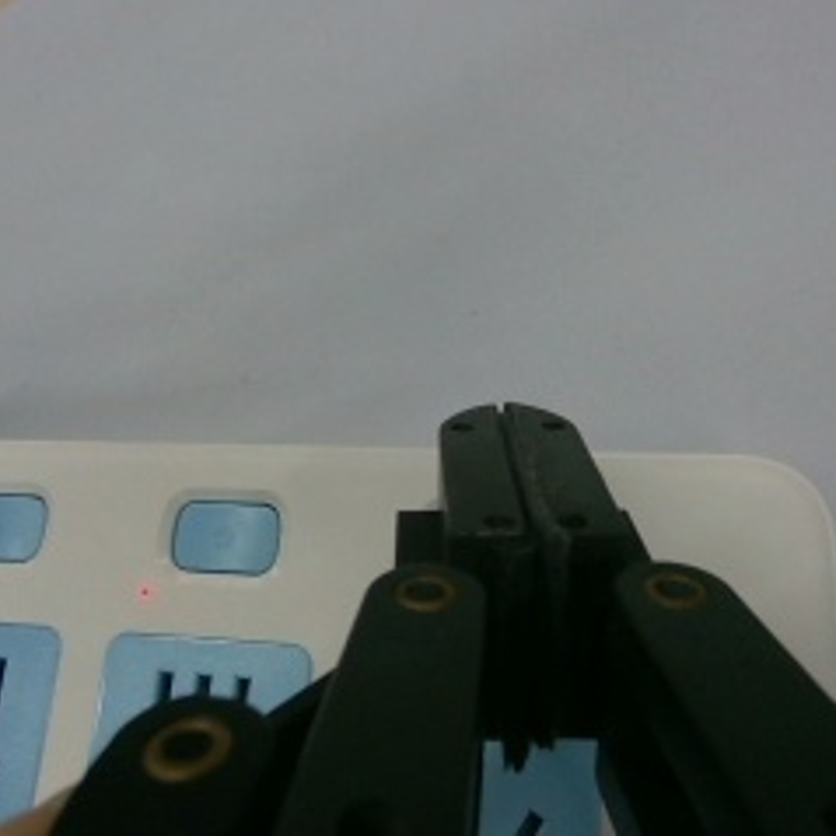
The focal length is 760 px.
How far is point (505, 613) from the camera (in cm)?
7.8
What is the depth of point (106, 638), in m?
0.120
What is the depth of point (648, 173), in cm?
16.3
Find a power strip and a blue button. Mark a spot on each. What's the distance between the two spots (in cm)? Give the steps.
Power strip: pixel (71, 582), depth ≈ 12.4 cm
Blue button: pixel (225, 529), depth ≈ 12.2 cm
Offset across the image ≈ 2.7 cm
Depth offset = 12.4 − 12.2 = 0.2 cm
Straight-line distance = √(offset across the image² + depth offset²) = √(2.7² + 0.2²) = 2.7 cm
